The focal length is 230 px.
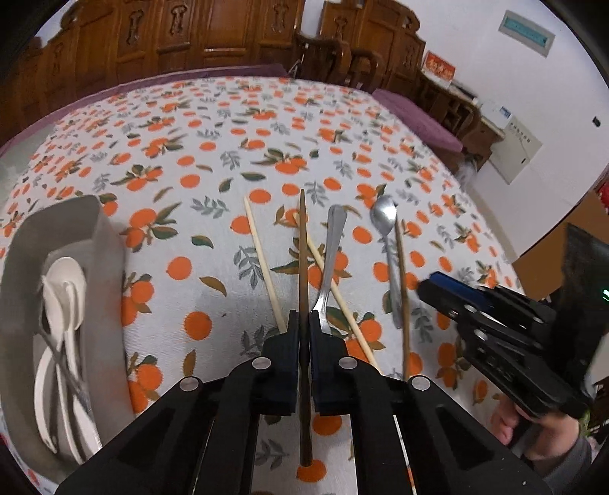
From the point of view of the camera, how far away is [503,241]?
1.22m

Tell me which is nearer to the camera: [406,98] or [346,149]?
[346,149]

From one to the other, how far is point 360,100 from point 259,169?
42.9 centimetres

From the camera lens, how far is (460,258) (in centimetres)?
25.6

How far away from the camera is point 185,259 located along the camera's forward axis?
172 millimetres

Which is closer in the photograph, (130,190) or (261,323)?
(261,323)

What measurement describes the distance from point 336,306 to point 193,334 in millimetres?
111

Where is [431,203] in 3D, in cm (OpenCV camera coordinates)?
(18.6, -8.1, 30.0)

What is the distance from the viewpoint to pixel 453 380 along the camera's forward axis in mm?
168

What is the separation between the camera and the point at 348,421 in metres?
0.14

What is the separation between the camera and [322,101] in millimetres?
409

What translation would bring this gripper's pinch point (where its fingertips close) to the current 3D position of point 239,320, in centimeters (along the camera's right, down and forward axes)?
(-4.6, 0.9, 2.9)

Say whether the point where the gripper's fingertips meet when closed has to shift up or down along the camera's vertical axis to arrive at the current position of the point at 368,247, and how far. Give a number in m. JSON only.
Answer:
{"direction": "up", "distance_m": 0.046}

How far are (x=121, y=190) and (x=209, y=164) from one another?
4.21 inches

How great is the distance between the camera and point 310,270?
19.5 cm

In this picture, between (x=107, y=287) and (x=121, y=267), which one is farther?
(x=121, y=267)

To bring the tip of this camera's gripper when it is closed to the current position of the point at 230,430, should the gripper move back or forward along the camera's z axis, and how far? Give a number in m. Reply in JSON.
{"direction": "back", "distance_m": 0.087}

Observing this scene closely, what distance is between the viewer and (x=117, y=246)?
0.14m

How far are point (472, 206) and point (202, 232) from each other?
1.438 feet

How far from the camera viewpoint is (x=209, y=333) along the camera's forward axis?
14.9cm

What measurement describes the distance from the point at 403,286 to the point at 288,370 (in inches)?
6.60

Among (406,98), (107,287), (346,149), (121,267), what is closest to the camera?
(107,287)

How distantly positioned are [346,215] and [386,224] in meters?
0.04

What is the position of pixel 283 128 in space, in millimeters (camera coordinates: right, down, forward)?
(-30, -192, 307)

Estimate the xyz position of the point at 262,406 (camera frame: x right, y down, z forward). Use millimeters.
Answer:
(-13, 46, 62)

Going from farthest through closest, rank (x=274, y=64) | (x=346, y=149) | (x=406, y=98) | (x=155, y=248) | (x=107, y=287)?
(x=406, y=98), (x=274, y=64), (x=346, y=149), (x=155, y=248), (x=107, y=287)

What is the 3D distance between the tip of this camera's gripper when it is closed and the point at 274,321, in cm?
4.2
